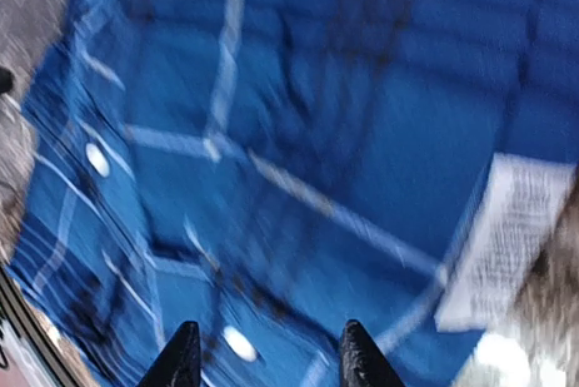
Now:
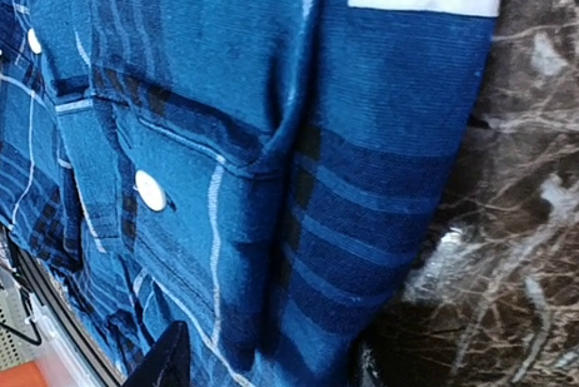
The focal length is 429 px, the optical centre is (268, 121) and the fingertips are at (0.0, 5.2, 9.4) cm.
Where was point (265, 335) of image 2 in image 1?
out of view
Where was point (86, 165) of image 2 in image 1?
[173, 307]
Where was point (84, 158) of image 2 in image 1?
[173, 302]
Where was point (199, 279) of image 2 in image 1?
out of view
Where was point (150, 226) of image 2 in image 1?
[232, 362]
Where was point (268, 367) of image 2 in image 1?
out of view
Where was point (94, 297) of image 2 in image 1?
[121, 371]
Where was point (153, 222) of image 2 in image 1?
[236, 361]
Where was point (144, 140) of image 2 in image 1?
[256, 326]
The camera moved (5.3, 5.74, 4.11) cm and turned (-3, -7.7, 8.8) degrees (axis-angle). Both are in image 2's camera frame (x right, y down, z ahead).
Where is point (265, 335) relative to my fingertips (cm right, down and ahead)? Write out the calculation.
Same point in image 1: out of view, so can't triangulate
Depth by eye: about 9.5 cm
Right of the camera: about -0.1 cm
Down from the camera: about 5.2 cm
Offset = (right, down, depth) - fingertips = (-0.1, 5.2, 9.5) - (0.0, 5.2, 9.4) = (-0.1, 0.0, 0.1) cm
Between the fingers? yes
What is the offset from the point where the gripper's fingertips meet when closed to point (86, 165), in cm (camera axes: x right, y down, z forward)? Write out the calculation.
Same point in image 1: (173, 307)
Lens distortion: large, but it mostly cancels out here
With the camera's turn undone = (173, 307) rotated by (3, 7.7, -8.8) degrees = (260, 286)
Disparity in x = 260 - 86 = 174 px
Pixels from centre = 260 - 268 = -8 px
Depth = (focal length * move right - pixels from centre * move ahead) / disparity = (429 * 5.3 - (-8) * 4.11) / 174 = (2273.7 - (-32.88)) / 174 = 2306.58 / 174 = 13.3 cm
Right of the camera: about -6.0 cm
Down from the camera: about 1.4 cm
Offset = (right, down, depth) - fingertips = (-6.0, 1.4, 13.3) - (0.0, 5.2, 9.4) = (-6.0, -3.8, 3.9) cm
Between the fingers? no
